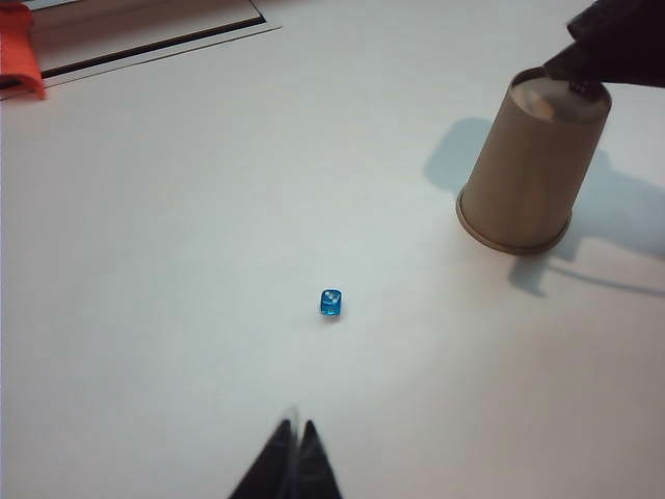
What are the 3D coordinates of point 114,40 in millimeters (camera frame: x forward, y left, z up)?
(461, 221, 205)

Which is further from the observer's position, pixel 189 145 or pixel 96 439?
pixel 189 145

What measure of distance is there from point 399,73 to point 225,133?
0.165 m

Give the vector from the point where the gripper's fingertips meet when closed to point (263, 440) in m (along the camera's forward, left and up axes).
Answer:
(0.142, 0.030, -0.057)

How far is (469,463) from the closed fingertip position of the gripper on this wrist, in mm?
166

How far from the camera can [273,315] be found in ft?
0.915

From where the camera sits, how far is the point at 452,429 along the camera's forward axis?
0.239 meters

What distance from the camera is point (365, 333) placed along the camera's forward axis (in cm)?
27.1

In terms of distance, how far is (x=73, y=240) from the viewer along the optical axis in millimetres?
314

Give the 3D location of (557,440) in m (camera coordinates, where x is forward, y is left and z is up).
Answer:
(0.236, -0.107, -0.094)

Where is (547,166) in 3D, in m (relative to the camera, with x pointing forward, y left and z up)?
(0.260, -0.113, 0.046)

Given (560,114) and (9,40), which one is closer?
(560,114)

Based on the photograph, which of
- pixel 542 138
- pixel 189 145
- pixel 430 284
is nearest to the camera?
pixel 542 138

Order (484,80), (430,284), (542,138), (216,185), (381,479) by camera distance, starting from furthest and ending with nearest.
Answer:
(484,80) > (216,185) > (430,284) > (542,138) > (381,479)

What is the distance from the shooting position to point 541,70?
0.263 metres

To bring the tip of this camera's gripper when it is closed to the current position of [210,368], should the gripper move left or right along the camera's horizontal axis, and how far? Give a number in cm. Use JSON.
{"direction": "left", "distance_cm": 6.3}

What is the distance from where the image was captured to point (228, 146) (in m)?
0.369

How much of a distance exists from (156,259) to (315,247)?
10.2 centimetres

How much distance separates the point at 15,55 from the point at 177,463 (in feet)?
1.261

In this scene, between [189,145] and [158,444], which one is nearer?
[158,444]

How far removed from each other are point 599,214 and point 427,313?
146 mm

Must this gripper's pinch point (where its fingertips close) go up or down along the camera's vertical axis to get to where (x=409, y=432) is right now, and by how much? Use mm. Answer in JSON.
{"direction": "down", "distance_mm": 54}

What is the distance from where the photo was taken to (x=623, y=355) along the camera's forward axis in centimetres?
26.2

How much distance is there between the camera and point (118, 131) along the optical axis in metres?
0.380

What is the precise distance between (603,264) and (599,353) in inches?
2.52

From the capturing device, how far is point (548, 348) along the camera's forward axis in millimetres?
265

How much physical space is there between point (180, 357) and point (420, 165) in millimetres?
213
